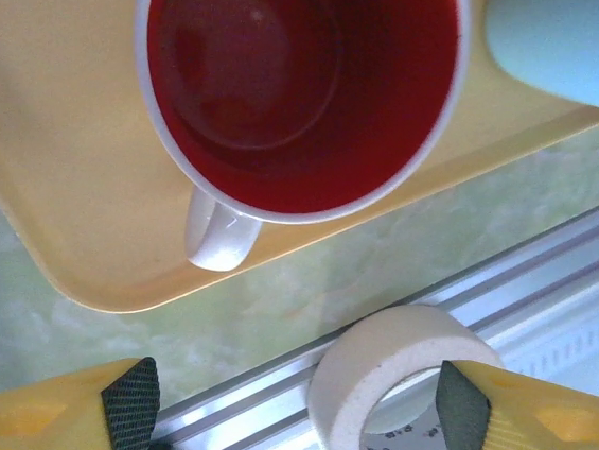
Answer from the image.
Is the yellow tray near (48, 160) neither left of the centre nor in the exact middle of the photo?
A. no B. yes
A.
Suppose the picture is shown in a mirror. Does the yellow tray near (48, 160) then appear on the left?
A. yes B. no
B.
